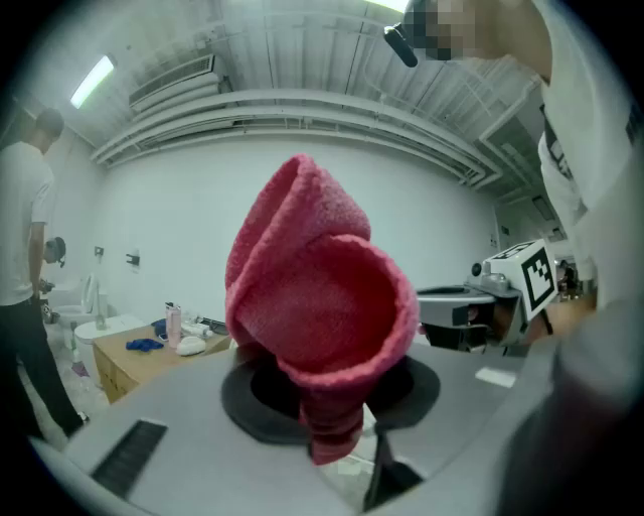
whats closer to the camera the surface at (x=394, y=168) or the surface at (x=197, y=282)
A: the surface at (x=197, y=282)
B: the surface at (x=394, y=168)
-> A: the surface at (x=197, y=282)
In this picture, how far from the camera is the surface at (x=397, y=179)?
A: 136 centimeters
B: 255 centimeters
-> A: 136 centimeters
Estimate the camera's range to the surface at (x=388, y=183).
A: 238 centimeters
B: 75 centimeters
C: 134 centimeters
D: 423 centimeters
-> C: 134 centimeters
From where the camera stands, is the surface at (x=223, y=343) or the surface at (x=271, y=137) closer?
A: the surface at (x=223, y=343)
B: the surface at (x=271, y=137)
-> A: the surface at (x=223, y=343)
What's the depth to the surface at (x=209, y=218)?
A: 22 centimeters
B: 39 centimeters
C: 118 centimeters
D: 67 centimeters
-> C: 118 centimeters
distance the surface at (x=223, y=343) and the surface at (x=397, y=179)
A: 210 centimeters
B: 137 centimeters
C: 59 centimeters
D: 90 centimeters
-> A: 210 centimeters
